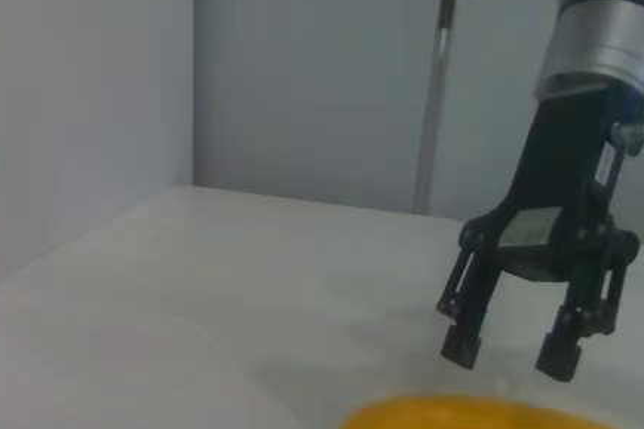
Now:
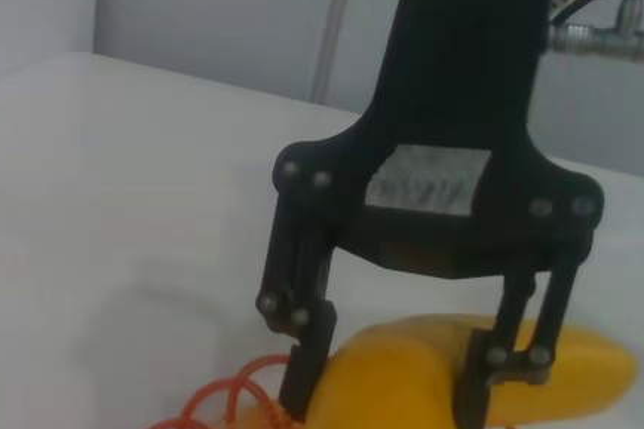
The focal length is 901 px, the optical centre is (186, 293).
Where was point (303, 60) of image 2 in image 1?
[402, 174]
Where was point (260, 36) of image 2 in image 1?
[356, 156]
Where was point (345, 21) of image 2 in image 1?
[441, 134]
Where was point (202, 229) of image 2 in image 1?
[320, 358]
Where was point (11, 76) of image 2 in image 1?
[119, 218]
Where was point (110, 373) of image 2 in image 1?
out of view
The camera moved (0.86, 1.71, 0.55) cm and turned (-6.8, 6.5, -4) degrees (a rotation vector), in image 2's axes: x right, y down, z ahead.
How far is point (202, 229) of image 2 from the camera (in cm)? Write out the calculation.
In image 1: (320, 358)
Lens distortion: small
With the camera's turn undone = (320, 358) rotated by (6.8, -6.5, 4) degrees = (216, 256)
Shift in y = 256 - 229 = 27 px
Pixels from centre = 256 - 293 = -37 px
Depth = (focal length * move down - pixels from centre * move ahead) / shift = (901 * 1.71 - (-37) * 0.55) / 27 = (1540.71 - (-20.35)) / 27 = 1561.06 / 27 = 57.8 cm
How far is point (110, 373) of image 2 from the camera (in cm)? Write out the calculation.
In image 1: out of view, so can't triangulate
Estimated depth ~ 42.0 cm
